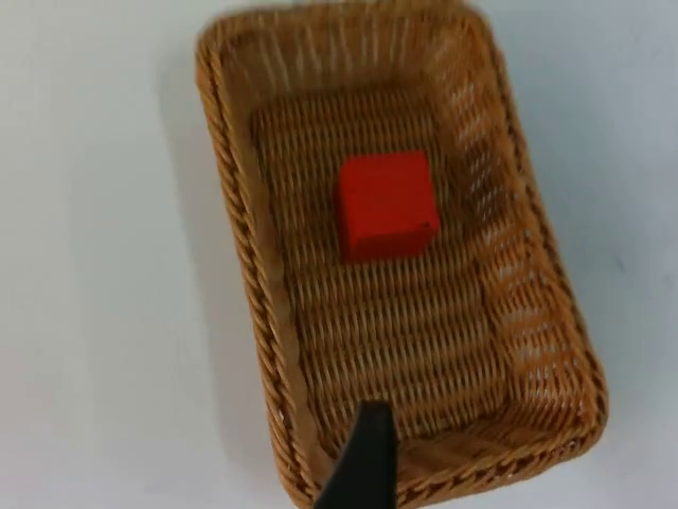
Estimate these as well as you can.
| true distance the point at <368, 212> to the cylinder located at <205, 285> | not in view |
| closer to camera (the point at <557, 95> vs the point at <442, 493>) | the point at <442, 493> |
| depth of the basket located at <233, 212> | 358 millimeters |
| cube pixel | <387, 205> |
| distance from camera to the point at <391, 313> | 410 millimeters |
